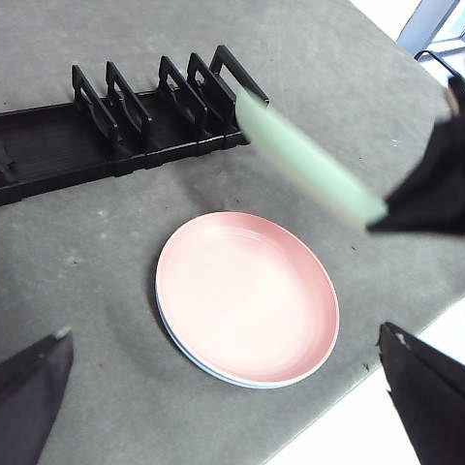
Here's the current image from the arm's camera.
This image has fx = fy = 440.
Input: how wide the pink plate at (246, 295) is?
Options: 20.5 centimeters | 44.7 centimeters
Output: 20.5 centimeters
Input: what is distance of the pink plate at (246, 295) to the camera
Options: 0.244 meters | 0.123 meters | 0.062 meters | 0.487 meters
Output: 0.487 meters
